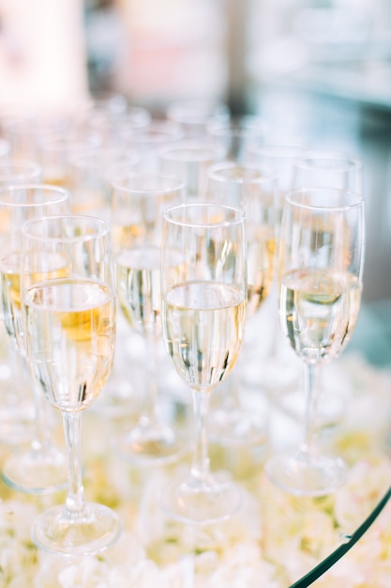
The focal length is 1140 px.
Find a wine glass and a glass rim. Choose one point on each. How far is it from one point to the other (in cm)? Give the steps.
Wine glass: at (71, 356), depth: about 66.2 cm
Glass rim: at (56, 224), depth: about 69.9 cm
Difference in the image plane: about 8.0 cm
Depth difference = 69.9 - 66.2 = 3.7 cm
Straight-line distance = sqrt(difference in the image plane^2 + depth difference^2) = sqrt(8.0^2 + 3.7^2) = 8.8 cm
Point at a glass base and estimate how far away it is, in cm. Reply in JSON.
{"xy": [76, 530], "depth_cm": 72.3}
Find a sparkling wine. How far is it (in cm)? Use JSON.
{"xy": [70, 339], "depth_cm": 65.9}
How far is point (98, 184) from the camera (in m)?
0.898
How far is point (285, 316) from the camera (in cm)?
75.5
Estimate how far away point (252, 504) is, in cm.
75.9
